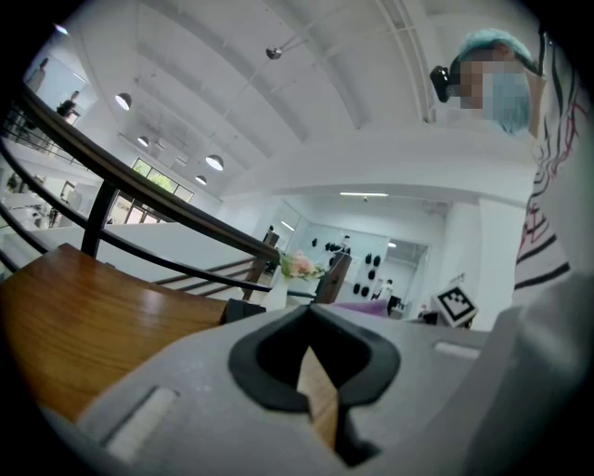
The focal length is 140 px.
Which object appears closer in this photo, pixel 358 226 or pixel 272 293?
pixel 272 293

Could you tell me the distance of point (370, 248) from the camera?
342.4cm

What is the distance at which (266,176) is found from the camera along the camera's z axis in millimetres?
3603

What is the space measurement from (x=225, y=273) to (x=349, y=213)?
11.912ft

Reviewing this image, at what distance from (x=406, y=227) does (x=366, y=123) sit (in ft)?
8.407

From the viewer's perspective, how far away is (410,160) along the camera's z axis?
4.566 feet

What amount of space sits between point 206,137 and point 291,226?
428.3cm

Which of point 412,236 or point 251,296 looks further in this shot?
point 412,236

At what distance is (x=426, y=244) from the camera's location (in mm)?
2632

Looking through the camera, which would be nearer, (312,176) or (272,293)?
(272,293)

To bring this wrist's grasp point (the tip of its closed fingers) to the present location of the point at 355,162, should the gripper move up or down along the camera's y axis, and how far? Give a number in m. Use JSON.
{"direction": "up", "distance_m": 1.204}

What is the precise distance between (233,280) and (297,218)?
13.593 feet

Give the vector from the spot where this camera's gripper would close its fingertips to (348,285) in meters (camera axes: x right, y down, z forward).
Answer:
(1.138, 1.167, 3.238)

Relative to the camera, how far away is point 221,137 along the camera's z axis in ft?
11.830

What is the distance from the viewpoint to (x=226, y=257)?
2.106 m

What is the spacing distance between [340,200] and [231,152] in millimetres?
4181

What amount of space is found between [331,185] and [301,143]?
7.044 ft

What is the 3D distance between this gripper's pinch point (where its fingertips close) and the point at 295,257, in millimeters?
461

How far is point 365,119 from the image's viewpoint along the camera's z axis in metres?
2.140

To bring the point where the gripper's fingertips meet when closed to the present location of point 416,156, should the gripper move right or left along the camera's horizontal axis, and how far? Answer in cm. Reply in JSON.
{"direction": "right", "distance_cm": 143.6}

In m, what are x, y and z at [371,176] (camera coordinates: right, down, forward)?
(0.903, -0.807, 1.658)

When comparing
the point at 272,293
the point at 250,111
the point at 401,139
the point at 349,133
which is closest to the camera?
the point at 272,293

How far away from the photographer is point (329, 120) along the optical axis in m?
2.500

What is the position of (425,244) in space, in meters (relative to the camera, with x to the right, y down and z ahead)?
(2.844, 0.174, 2.658)

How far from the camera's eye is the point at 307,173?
8.293 feet

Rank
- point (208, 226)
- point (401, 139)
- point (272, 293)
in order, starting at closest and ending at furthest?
point (208, 226) < point (272, 293) < point (401, 139)

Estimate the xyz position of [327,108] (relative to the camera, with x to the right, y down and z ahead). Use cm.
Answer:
(49.0, -263.3, 224.5)
